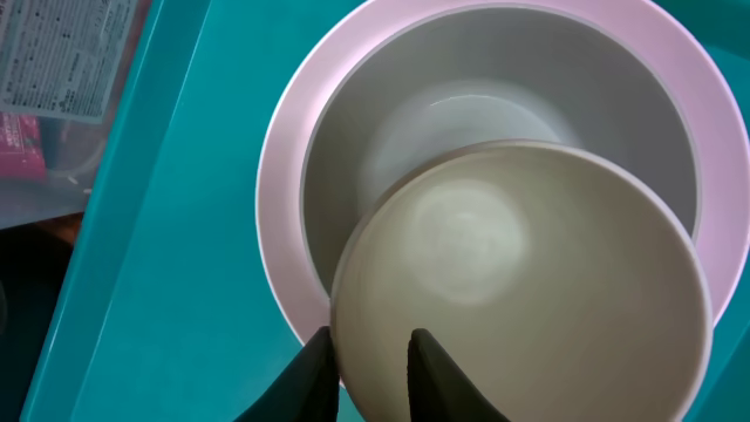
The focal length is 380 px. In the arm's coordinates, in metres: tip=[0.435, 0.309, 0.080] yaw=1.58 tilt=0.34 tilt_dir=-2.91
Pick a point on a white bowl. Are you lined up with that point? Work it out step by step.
White bowl: pixel (529, 281)
Going straight down, the gripper lands at: (370, 349)
Gap right in the picture ≈ 0.055 m
Gap up in the picture ≈ 0.003 m
Picture right, in the arm's axes = (cos(yaw), sin(yaw)) = (cos(1.58), sin(1.58)) = (-0.009, 1.000)
Picture up, in the arm's axes = (-sin(yaw), cos(yaw)) = (-1.000, -0.009)
Move = gap right * picture right + gap up * picture up = 0.055 * (-0.009, 1.000) + 0.003 * (-1.000, -0.009) = (-0.003, 0.055) m
Goal = tip + move = (0.435, 0.309) + (-0.003, 0.055) = (0.432, 0.364) m
Length of the move = sqrt((-0.003)^2 + 0.055^2) = 0.055 m
Lined up (within 0.02 m)? 0.055 >= 0.02, so no
